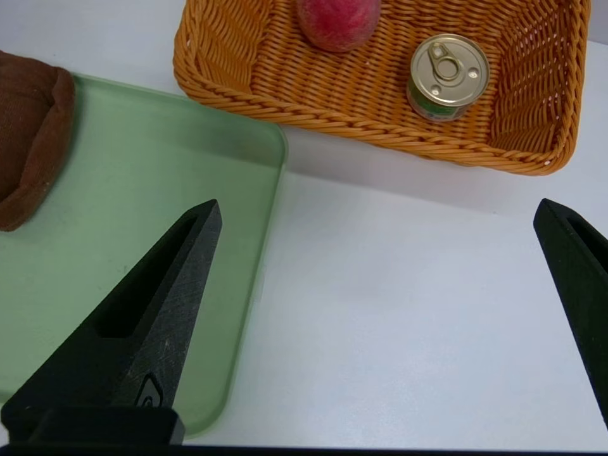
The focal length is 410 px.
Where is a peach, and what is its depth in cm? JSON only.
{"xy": [339, 21], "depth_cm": 32.1}
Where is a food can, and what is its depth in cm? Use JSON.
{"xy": [448, 80], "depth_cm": 34.0}
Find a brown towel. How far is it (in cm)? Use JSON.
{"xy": [4, 151], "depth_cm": 28.7}
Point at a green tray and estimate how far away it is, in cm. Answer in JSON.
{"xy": [167, 154], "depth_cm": 35.5}
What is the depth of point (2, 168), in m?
0.28
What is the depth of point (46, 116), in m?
0.31
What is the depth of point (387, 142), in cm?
28.6
